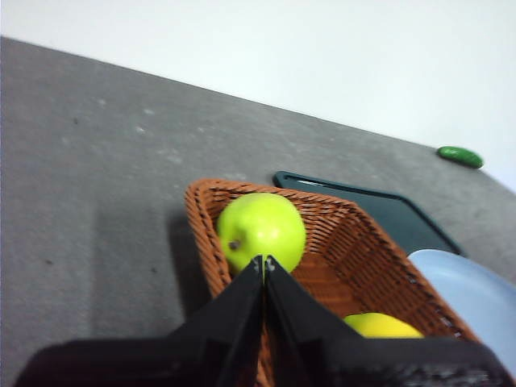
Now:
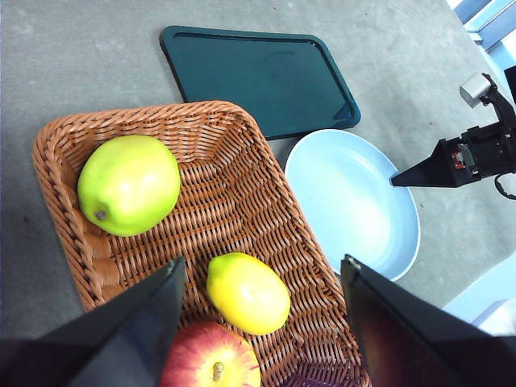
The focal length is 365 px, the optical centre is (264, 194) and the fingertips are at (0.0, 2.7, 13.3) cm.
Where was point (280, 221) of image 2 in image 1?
[412, 303]
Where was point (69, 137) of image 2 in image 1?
[211, 193]
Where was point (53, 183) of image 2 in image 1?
[200, 209]
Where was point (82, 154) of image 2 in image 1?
[217, 210]
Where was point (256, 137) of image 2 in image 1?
[372, 225]
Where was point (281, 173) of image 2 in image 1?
[406, 256]
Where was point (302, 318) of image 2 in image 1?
out of view
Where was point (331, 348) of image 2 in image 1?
out of view
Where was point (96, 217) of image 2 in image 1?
[230, 247]
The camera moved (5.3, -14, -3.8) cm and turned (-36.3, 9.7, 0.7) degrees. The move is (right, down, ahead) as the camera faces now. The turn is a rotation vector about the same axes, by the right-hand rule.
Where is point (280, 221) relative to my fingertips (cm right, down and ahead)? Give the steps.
In image 1: (412, 303)
Lens distortion: small
Corrected for the turn = (412, 303) rotated by (36.3, -9.7, -0.7) degrees = (344, 62)
Shift in y = 62 - 221 = -159 px
Pixels from centre = 62 - 194 = -132 px
Depth = (focal length · move down - pixels from centre · move ahead) / shift = (365 · (-14) - (-132) · (-3.8)) / (-159) = (-5110 - 501.6) / (-159) = -5611.6 / (-159) = 35.3 cm
Right of the camera = (x - centre x) · depth / focal length = (280 - 264) · 35.3 / 365 = 1.5 cm
Down from the camera = (y - centre y) · depth / focal length = (221 - 194) · 35.3 / 365 = 2.6 cm
Offset = (right, down, depth) - fingertips = (1.5, 2.6, 35.3) - (0.0, 2.7, 13.3) = (1.5, -0.1, 22.0) cm
Between the fingers? no
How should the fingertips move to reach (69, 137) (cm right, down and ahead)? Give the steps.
In image 1: (211, 193)
Lens distortion: small
Corrected for the turn = (211, 193) rotated by (36.3, -9.7, -0.7) degrees = (120, -82)
Shift in y = -82 - 137 = -219 px
Pixels from centre = -82 - 194 = -276 px
Depth = (focal length · move down - pixels from centre · move ahead) / shift = (365 · (-14) - (-276) · (-3.8)) / (-219) = (-5110 - 1048.8) / (-219) = -6158.8 / (-219) = 28.1 cm
Right of the camera ≈ -14.8 cm
Down from the camera ≈ -4.3 cm
Offset = (right, down, depth) - fingertips = (-14.8, -4.3, 28.1) - (0.0, 2.7, 13.3) = (-14.8, -7.0, 14.8) cm
Between the fingers? no
